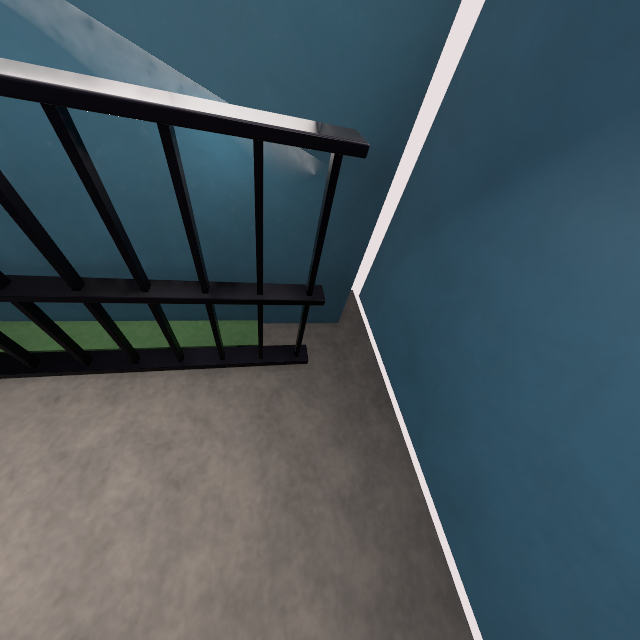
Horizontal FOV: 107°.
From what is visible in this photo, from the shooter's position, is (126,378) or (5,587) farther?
(126,378)

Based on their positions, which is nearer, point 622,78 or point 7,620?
point 622,78

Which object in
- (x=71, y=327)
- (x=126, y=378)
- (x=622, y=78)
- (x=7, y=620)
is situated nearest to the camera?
(x=622, y=78)

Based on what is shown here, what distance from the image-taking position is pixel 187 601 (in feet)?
3.819

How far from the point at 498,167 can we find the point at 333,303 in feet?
4.781

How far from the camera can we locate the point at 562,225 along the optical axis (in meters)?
0.921

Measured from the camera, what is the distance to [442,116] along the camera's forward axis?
1528 mm

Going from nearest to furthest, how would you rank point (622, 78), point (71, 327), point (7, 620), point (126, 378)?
point (622, 78) → point (7, 620) → point (126, 378) → point (71, 327)

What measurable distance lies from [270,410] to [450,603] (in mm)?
1512

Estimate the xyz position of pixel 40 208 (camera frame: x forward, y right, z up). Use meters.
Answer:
(1.286, -1.523, 0.607)

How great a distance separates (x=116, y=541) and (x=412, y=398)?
77.74 inches

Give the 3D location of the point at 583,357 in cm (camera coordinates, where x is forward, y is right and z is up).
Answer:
(86.2, 96.3, -13.7)

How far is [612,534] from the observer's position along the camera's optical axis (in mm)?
792

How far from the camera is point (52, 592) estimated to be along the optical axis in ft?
3.639

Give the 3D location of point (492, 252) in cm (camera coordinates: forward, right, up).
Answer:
(120.1, 87.7, 34.3)

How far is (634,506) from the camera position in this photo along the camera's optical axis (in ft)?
2.445

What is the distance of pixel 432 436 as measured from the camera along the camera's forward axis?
162.9cm

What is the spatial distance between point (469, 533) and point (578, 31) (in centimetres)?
232.9

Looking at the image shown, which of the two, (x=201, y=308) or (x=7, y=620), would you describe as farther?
(x=201, y=308)

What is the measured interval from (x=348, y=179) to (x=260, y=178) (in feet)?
2.285

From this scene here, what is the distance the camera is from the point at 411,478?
5.558 ft

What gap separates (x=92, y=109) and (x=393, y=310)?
2.007 m

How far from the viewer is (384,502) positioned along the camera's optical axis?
1573 millimetres
